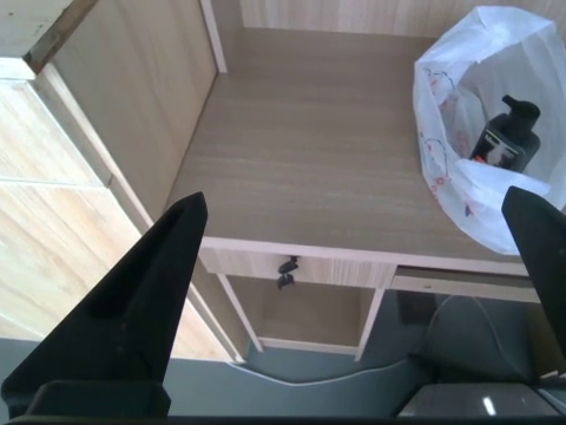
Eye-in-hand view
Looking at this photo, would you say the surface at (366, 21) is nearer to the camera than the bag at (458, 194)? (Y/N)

N

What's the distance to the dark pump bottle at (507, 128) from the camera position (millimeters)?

450 millimeters

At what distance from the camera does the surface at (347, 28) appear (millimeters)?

756 millimeters

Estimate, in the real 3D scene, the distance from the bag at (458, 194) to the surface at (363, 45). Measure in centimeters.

40.8 centimeters

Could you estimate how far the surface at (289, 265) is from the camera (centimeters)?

54.3 centimeters

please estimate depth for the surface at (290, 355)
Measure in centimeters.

111.9 centimeters

